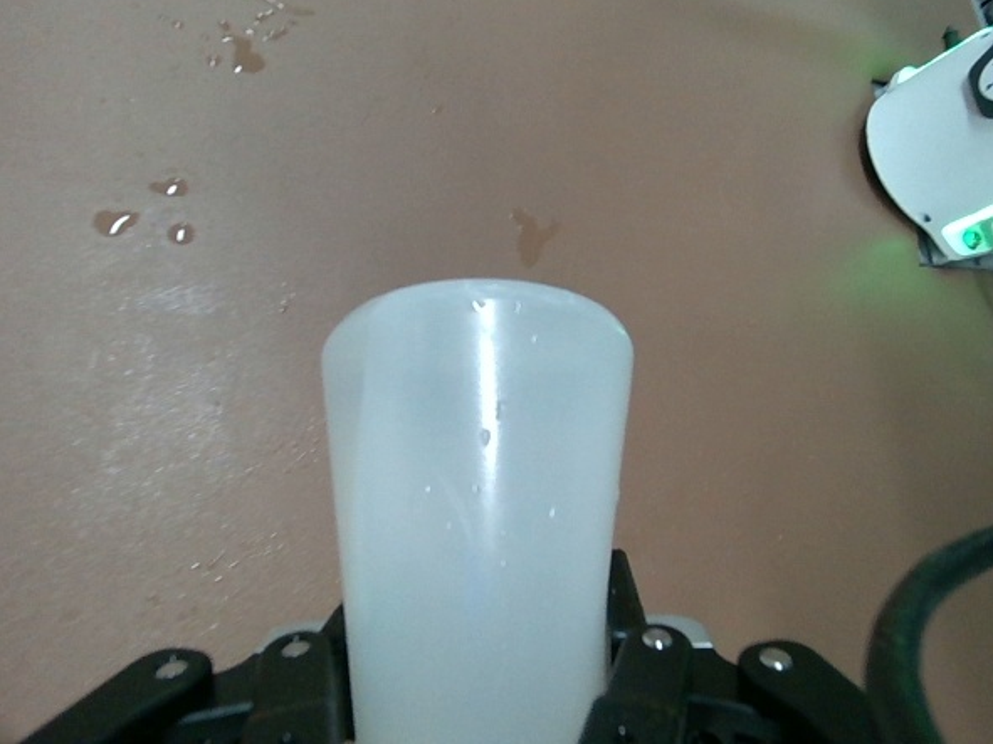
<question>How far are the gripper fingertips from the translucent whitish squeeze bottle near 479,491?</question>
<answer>Something like 5.9 cm.</answer>
